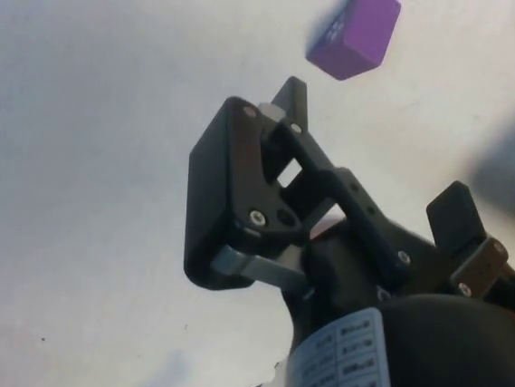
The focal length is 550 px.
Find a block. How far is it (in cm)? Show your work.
Position in the image: (353, 45)
Endpoints: (337, 18), (384, 55)
Size in pixels = sqrt((384 - 337)^2 + (55 - 18)^2) = 60 px
Actual size: about 3.6 cm
Depth = focal length * actual size / size in pixels = 550 * 3.6 / 60 = 33.0 cm
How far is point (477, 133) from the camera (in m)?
0.398
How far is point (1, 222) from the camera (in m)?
0.416
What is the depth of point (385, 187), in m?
0.424
